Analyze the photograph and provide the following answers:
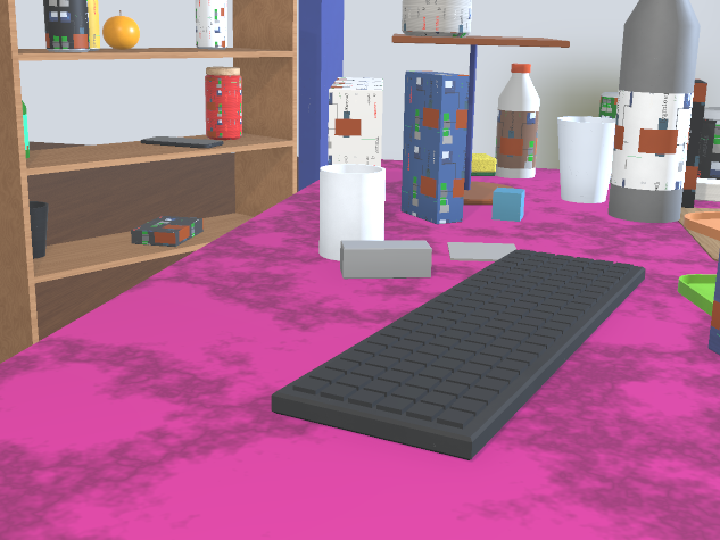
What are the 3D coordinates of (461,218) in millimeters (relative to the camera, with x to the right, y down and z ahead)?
(121, -61, 1123)

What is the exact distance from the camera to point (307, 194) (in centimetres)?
127.6

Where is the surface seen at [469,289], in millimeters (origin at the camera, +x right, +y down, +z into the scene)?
(91, 16, 781)

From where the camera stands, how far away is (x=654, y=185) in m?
1.121

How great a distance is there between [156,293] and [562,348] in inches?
13.95

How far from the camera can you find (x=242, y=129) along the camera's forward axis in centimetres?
216.4

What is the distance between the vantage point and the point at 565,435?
54.7 centimetres

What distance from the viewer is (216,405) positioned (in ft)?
1.911

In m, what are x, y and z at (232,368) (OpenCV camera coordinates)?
(-0.086, 0.067, 0.643)

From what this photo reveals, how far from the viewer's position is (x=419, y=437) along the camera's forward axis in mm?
524

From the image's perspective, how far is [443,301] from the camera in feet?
2.444

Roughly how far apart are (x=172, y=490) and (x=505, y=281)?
409 mm

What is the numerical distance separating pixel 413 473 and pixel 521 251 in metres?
0.451

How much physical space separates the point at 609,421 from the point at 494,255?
405 millimetres

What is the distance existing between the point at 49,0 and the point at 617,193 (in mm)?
1048

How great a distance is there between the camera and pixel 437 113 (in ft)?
3.546

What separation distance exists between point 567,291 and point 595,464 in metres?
0.286

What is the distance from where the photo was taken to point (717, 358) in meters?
0.678
